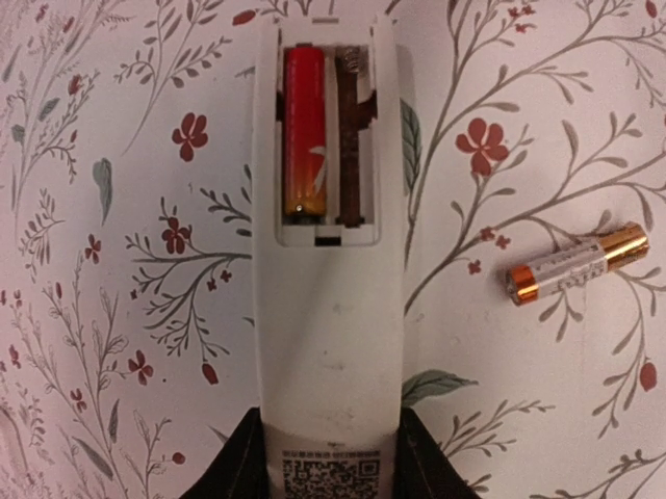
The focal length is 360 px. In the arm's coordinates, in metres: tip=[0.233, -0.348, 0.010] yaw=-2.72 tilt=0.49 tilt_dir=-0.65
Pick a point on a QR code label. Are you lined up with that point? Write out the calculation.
QR code label: at (302, 475)
Spot straight below the gripper: (338, 410)
Error right in the picture: about 0.002 m
Error up in the picture: about 0.005 m (measured parallel to the ground, though from here the point appears below the landing spot)
Picture right, in the arm's axes = (cos(yaw), sin(yaw)) = (cos(-2.72), sin(-2.72)) = (-0.912, -0.409)
Picture up, in the arm's axes = (-sin(yaw), cos(yaw)) = (0.409, -0.912)
Move = error right * picture right + error up * picture up = 0.002 * (-0.912, -0.409) + 0.005 * (0.409, -0.912) = (0.000, -0.005) m
Target = tip + move = (0.233, -0.348) + (0.000, -0.005) = (0.233, -0.353) m
Length of the move = sqrt(0.000^2 + (-0.005)^2) = 0.005 m
Lined up (within 0.02 m)? 0.005 < 0.02, so yes
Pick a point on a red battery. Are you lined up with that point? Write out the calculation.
Red battery: at (304, 179)
Spot straight below the gripper: (338, 410)
Error right in the picture: about -0.003 m
Error up in the picture: about 0.067 m
Picture right, in the arm's axes = (cos(yaw), sin(yaw)) = (cos(-2.72), sin(-2.72)) = (-0.912, -0.409)
Picture up, in the arm's axes = (-sin(yaw), cos(yaw)) = (0.409, -0.912)
Move = error right * picture right + error up * picture up = -0.003 * (-0.912, -0.409) + 0.067 * (0.409, -0.912) = (0.030, -0.060) m
Target = tip + move = (0.233, -0.348) + (0.030, -0.060) = (0.263, -0.408) m
Length of the move = sqrt(0.030^2 + (-0.060)^2) = 0.067 m
Lined up (within 0.02 m)? 0.067 >= 0.02, so no
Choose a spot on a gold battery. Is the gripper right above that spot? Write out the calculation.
Gold battery: at (560, 270)
Spot straight below the gripper: (338, 410)
Error right in the picture: about 0.061 m
Error up in the picture: about 0.045 m
Picture right, in the arm's axes = (cos(yaw), sin(yaw)) = (cos(-2.72), sin(-2.72)) = (-0.912, -0.409)
Picture up, in the arm's axes = (-sin(yaw), cos(yaw)) = (0.409, -0.912)
Move = error right * picture right + error up * picture up = 0.061 * (-0.912, -0.409) + 0.045 * (0.409, -0.912) = (-0.037, -0.066) m
Target = tip + move = (0.233, -0.348) + (-0.037, -0.066) = (0.196, -0.414) m
Length of the move = sqrt((-0.037)^2 + (-0.066)^2) = 0.076 m
Lined up (within 0.02 m)? 0.076 >= 0.02, so no
